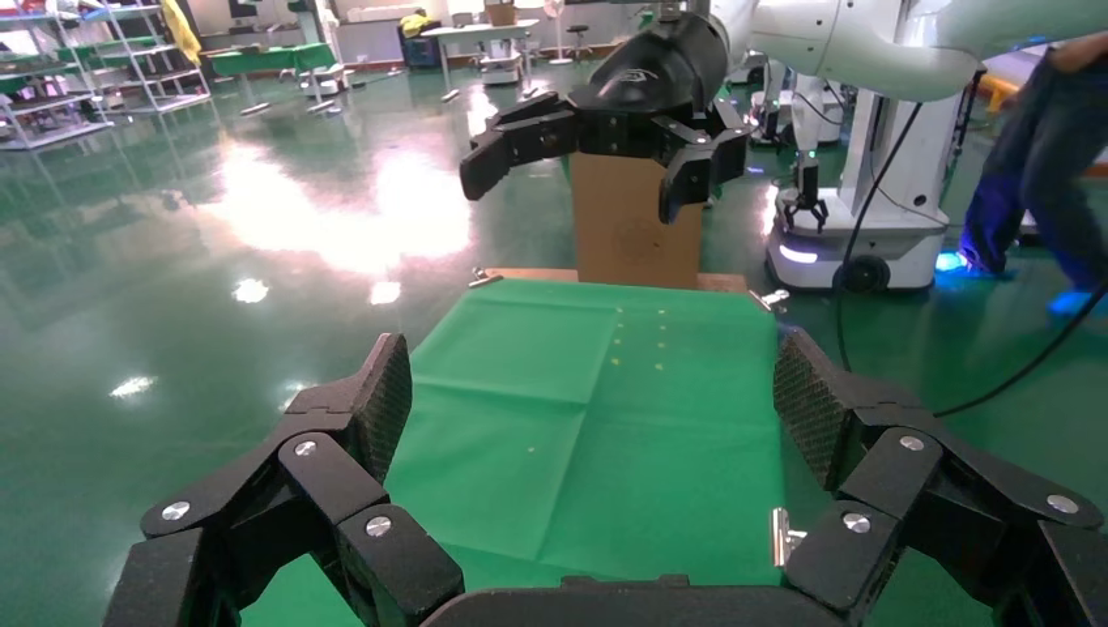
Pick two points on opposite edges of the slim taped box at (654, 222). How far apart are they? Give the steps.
Actual size ≈ 42.8 cm
Edge pixels: (574, 217), (700, 225)
Size in pixels = √((700 - 574)² + (225 - 217)²) = 126 px
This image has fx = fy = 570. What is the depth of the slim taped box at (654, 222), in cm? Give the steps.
Distance = focal length × actual size / size in pixels = 570 × 42.8 / 126 = 193.6 cm
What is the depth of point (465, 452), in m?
0.77
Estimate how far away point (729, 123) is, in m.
0.31
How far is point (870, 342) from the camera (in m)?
2.09
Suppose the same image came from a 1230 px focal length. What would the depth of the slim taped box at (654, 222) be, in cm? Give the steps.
Distance = focal length × actual size / size in pixels = 1230 × 42.8 / 126 = 417.8 cm
